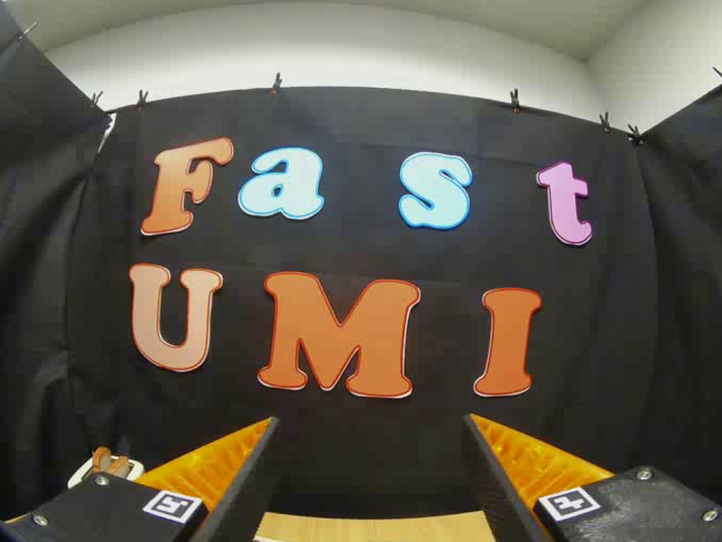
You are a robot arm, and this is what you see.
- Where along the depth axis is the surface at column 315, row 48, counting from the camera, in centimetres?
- Roughly 140.4 cm.
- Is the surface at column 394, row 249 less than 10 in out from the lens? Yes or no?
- No.
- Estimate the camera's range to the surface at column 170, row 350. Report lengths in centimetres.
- Roughly 83.3 cm.
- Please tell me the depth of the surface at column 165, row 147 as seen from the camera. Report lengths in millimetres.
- Roughly 973 mm.
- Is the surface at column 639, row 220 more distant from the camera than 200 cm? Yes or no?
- No.
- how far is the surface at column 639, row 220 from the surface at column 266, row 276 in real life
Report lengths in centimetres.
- Roughly 110.5 cm.
